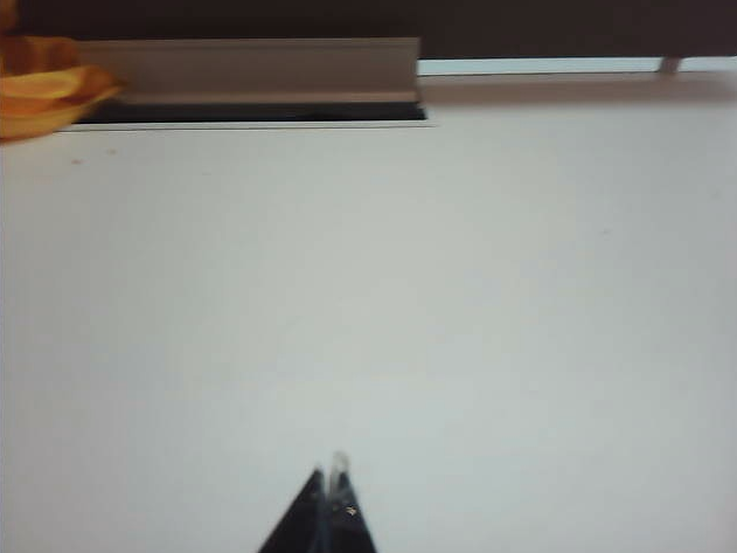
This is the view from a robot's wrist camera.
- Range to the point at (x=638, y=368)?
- Approximately 0.270 m.
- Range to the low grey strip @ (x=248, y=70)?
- Approximately 0.596 m.
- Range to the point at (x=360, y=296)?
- Approximately 0.316 m.
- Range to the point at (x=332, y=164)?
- Approximately 0.459 m.
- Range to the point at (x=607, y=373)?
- Approximately 0.267 m.
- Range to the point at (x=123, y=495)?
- Approximately 0.216 m.
